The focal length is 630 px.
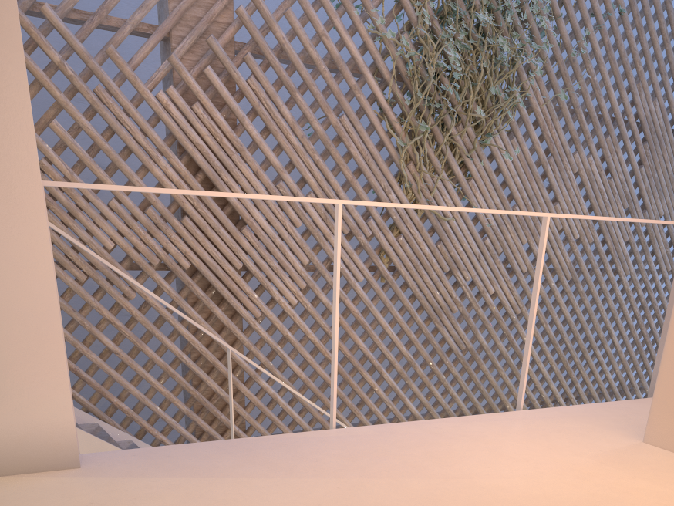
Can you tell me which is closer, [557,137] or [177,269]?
[177,269]

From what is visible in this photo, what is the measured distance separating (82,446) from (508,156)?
229cm

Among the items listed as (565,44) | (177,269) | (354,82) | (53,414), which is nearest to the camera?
(53,414)

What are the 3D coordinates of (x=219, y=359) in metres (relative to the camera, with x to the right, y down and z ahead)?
(-0.52, 0.44, 2.84)

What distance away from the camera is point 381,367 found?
3192 mm

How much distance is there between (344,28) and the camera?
304 centimetres

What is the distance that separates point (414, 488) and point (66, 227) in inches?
71.9

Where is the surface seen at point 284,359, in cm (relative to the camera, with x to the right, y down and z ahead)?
(-24, 45, 291)

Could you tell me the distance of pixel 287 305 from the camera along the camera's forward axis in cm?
291

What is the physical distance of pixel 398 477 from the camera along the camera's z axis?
113cm

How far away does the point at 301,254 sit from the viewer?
2945mm

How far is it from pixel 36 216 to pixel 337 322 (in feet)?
2.04

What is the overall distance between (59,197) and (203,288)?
624 mm

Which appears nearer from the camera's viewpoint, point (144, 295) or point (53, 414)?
point (53, 414)

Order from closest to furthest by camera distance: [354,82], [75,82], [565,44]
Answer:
[75,82], [354,82], [565,44]

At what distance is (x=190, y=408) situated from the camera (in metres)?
2.80

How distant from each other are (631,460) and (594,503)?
308mm

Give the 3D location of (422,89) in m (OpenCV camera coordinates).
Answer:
(0.38, -0.67, 3.33)

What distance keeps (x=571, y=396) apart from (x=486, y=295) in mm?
1030

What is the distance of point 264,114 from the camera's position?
9.36ft

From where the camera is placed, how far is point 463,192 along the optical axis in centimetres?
349

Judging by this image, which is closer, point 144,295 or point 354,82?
point 144,295

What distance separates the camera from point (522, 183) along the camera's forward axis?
3.63 meters
